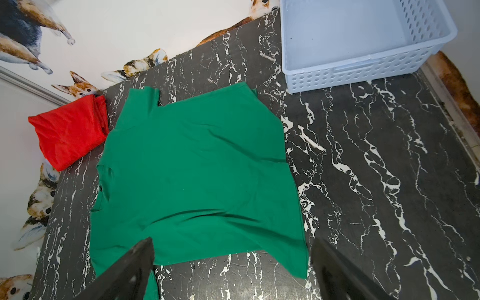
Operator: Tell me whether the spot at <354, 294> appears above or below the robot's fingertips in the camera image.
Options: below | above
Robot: below
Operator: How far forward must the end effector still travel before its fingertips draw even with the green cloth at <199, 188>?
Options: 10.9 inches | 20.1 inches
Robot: 10.9 inches
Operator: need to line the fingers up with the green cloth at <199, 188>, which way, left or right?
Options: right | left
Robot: left
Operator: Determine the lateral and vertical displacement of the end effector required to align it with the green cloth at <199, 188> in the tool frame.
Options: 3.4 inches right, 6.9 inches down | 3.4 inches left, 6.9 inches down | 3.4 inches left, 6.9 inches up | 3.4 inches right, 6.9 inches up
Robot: 3.4 inches left, 6.9 inches down
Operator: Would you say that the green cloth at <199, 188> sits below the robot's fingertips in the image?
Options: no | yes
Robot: no
